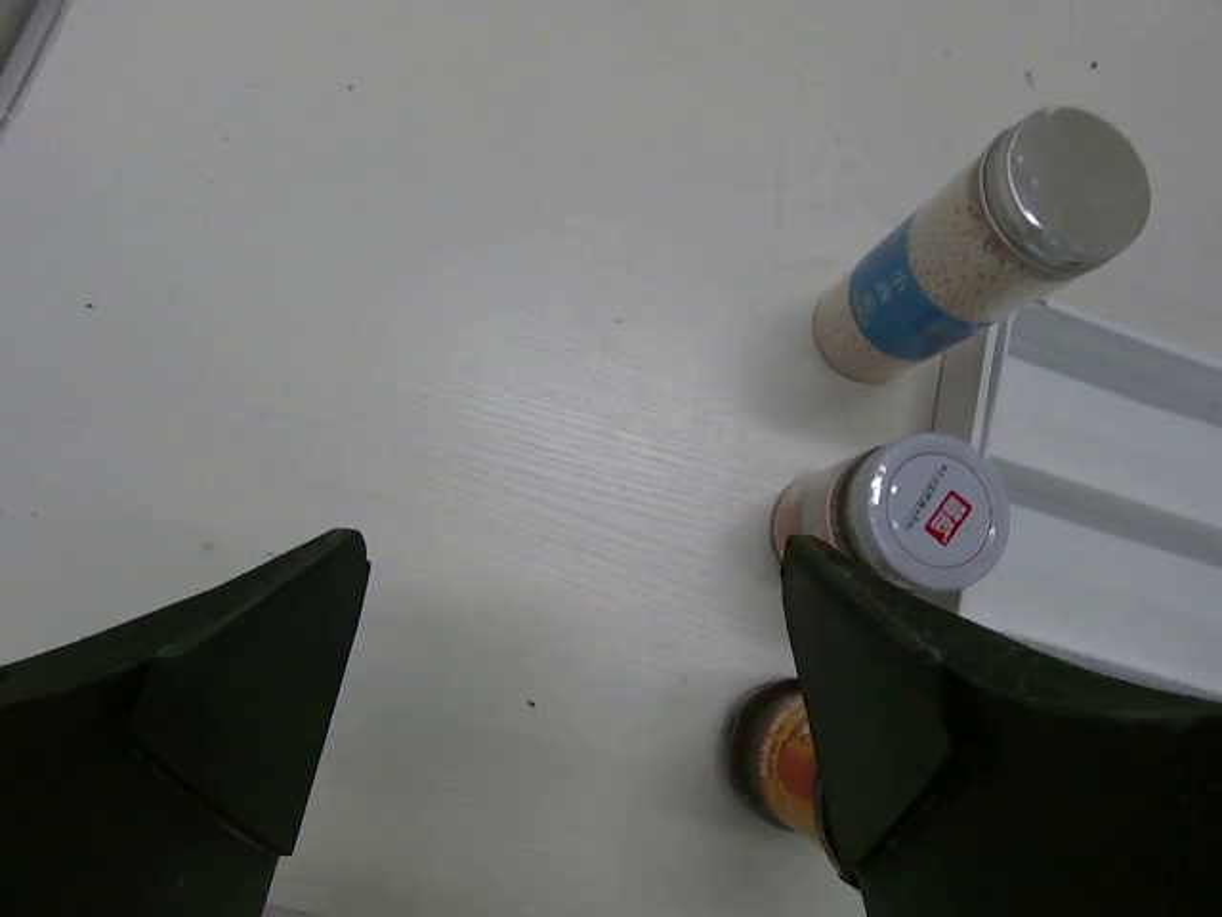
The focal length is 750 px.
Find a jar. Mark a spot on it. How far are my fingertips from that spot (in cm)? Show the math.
Where the fingertips would meet: pixel (569, 550), depth ≈ 14.9 cm
Jar: pixel (1054, 199), depth ≈ 25.0 cm
Forward = object depth − fingertip depth = 25.0 − 14.9 = 10.1 cm
Right of the fingertips ≈ 16.0 cm
Down from the fingertips ≈ -10.7 cm
Distance = √(forward² + right² + down²) = √(10.1² + 16.0² + (-10.7)²) = 21.7 cm
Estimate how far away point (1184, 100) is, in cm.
46.1
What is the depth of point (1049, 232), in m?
0.249
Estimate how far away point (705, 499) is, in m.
0.368
